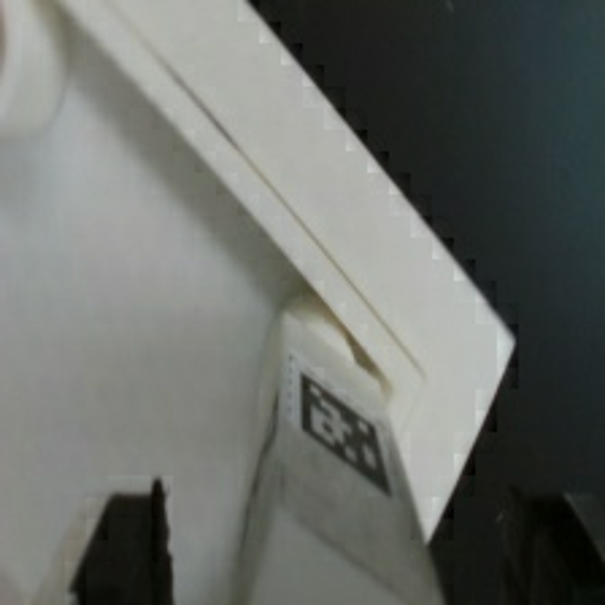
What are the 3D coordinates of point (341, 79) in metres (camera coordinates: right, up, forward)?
(0.012, 0.043, 0.150)

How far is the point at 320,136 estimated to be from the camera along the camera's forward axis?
0.402 feet

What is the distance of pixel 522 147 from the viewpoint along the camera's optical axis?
156mm

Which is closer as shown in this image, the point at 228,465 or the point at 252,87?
the point at 252,87

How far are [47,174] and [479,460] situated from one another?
16.9 cm

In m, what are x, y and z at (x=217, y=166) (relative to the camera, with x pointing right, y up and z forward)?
(-0.026, 0.021, 0.122)

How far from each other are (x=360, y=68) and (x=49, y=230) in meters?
0.112

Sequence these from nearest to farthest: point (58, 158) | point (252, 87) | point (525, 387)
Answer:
point (252, 87) < point (58, 158) < point (525, 387)

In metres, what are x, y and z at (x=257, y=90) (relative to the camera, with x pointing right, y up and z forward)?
(-0.014, 0.033, 0.120)

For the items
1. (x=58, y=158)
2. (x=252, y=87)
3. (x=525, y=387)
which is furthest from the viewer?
(x=525, y=387)

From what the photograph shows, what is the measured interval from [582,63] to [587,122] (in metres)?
0.012

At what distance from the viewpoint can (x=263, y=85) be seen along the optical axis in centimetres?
12.0

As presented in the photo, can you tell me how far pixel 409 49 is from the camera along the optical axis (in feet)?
0.492

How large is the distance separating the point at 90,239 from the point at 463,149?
13.3cm

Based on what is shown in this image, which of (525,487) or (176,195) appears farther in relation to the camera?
(525,487)

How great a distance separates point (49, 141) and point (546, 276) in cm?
18.0

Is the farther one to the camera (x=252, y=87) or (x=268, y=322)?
(x=268, y=322)

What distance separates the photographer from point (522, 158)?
15.6 cm

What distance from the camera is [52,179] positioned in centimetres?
14.5

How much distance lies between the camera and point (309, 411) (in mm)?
91

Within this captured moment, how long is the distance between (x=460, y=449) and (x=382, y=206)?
0.168 feet

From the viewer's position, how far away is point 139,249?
14.9 centimetres

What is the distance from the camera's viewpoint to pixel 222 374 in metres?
0.156
